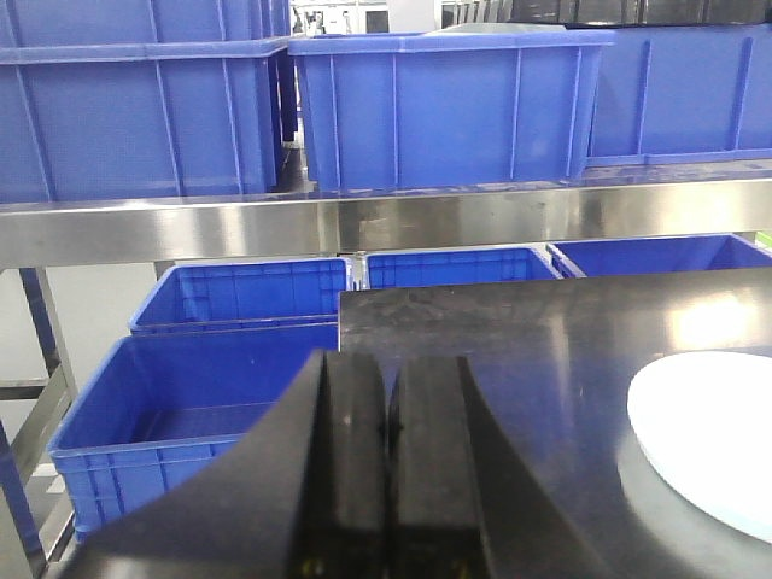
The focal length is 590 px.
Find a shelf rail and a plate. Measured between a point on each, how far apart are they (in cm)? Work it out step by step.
Shelf rail: pixel (363, 222), depth ≈ 62.5 cm
Plate: pixel (712, 440), depth ≈ 40.3 cm
Offset in the image plane ≈ 28.7 cm
Depth offset = 62.5 - 40.3 = 22.2 cm
Total distance = √(offset in the image plane² + depth offset²) = √(28.7² + 22.2²) = 36.3 cm
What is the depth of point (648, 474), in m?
0.376
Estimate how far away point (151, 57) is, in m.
0.587
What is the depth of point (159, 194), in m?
0.656
